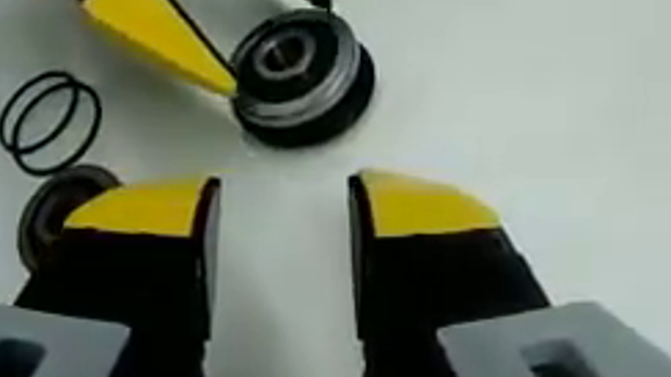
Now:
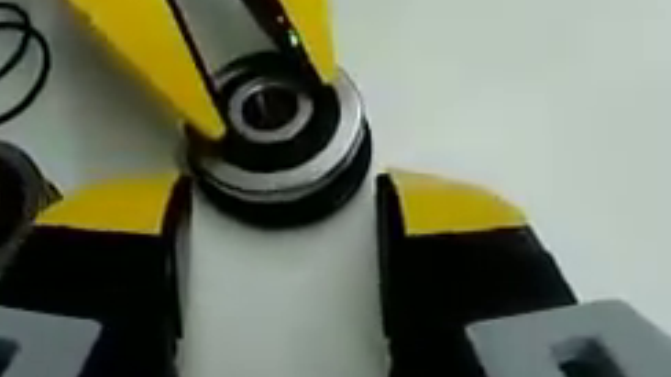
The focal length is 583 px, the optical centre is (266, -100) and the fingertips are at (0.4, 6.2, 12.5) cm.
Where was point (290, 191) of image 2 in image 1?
[304, 119]
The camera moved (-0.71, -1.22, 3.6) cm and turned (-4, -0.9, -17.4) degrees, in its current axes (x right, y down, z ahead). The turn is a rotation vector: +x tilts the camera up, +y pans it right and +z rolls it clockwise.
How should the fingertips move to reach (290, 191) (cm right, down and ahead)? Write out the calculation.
In image 1: (304, 119)
Lens distortion: too large to triangulate
Depth by eye ≈ 11.1 cm
Right of the camera ≈ 0.5 cm
Down from the camera ≈ 6.1 cm
Offset = (right, down, depth) − fingertips = (0.5, 6.1, 11.1) − (0.4, 6.2, 12.5) = (0.1, -0.1, -1.4) cm
If I closed now, would that point be between the fingertips? yes
